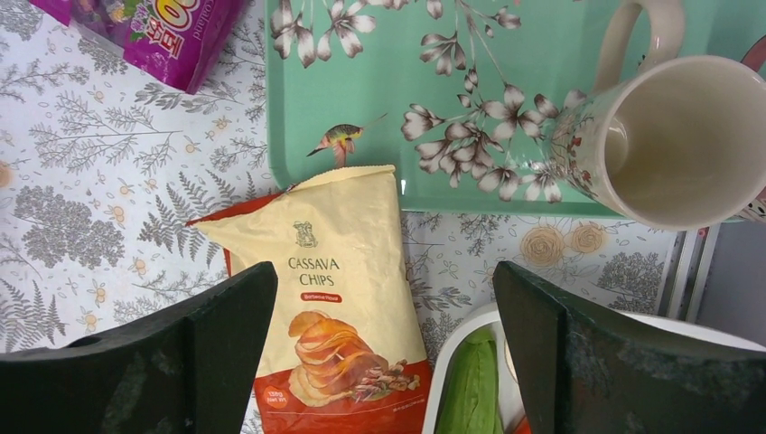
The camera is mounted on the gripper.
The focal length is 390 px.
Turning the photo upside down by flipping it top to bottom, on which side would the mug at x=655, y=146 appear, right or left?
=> right
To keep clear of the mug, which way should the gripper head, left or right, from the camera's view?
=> left
